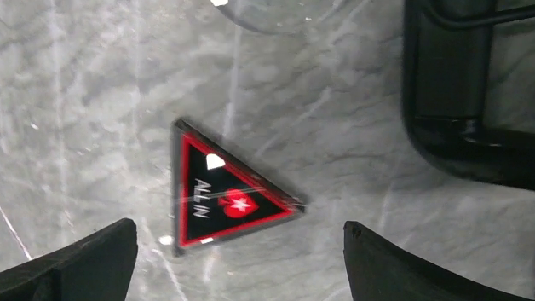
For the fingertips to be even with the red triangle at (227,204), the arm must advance 2.0 cm.
